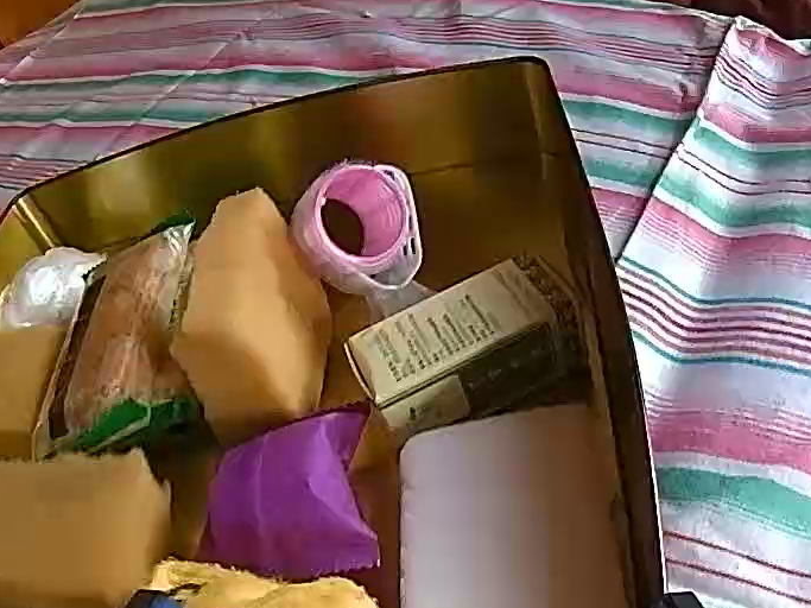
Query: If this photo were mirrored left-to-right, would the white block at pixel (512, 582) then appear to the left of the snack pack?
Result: yes
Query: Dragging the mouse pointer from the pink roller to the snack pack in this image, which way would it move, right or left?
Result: left
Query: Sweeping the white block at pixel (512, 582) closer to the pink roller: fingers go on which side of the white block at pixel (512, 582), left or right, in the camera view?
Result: right
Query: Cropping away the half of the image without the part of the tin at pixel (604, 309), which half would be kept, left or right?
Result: right
